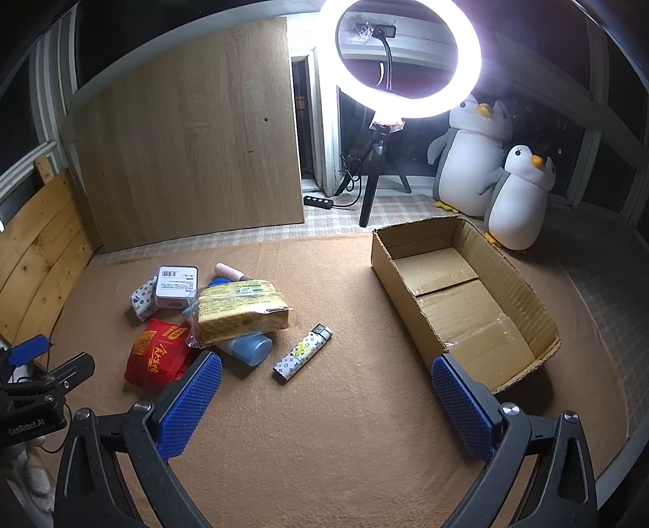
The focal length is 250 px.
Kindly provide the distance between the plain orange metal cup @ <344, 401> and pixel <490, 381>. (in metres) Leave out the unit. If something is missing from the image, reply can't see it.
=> can't see it
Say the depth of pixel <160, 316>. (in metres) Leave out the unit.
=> 0.340
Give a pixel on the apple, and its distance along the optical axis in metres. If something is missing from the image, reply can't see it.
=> can't see it
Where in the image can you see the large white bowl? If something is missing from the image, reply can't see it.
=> can't see it
